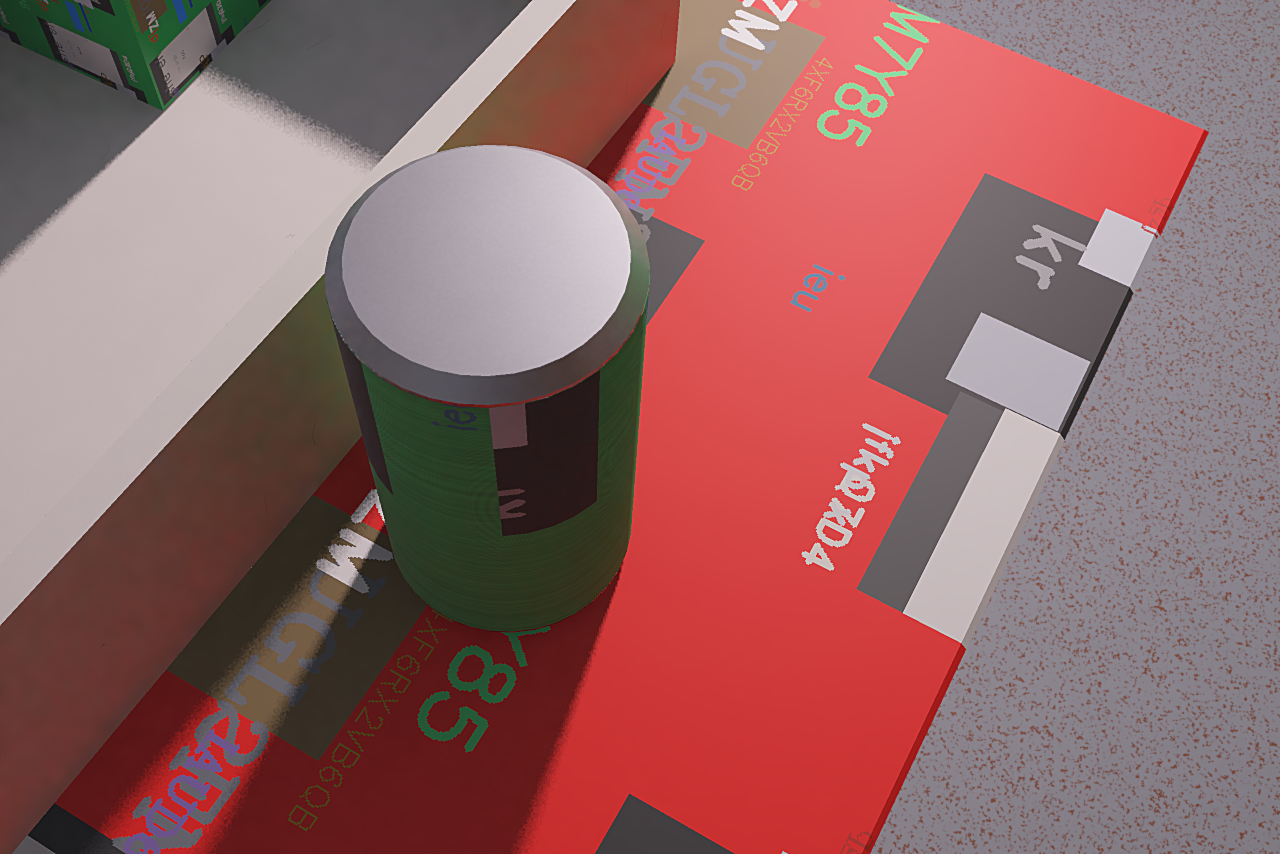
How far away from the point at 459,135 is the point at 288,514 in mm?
113

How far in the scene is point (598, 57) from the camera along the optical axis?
419 millimetres

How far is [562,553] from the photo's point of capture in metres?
0.333

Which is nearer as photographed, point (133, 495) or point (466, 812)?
point (133, 495)

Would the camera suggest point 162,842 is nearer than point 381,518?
Yes

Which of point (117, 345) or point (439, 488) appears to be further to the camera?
point (117, 345)

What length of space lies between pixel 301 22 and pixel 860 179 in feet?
0.649

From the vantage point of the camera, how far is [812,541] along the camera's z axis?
1.270 feet

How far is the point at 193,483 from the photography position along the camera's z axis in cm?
32.8

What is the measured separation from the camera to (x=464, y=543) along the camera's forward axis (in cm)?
32.1

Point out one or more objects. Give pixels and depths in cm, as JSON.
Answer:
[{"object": "can", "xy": [496, 376], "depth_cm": 26.6}]

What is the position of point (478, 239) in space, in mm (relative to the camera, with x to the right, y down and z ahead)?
(-33, -38, 283)

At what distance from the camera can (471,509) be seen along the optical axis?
305 mm

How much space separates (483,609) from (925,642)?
0.118 m

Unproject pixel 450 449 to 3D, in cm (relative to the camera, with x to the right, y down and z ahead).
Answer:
(-3.9, 0.5, 28.4)

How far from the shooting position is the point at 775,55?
48.2cm

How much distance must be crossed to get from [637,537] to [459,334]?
12.9cm

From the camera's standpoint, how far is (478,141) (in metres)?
0.374
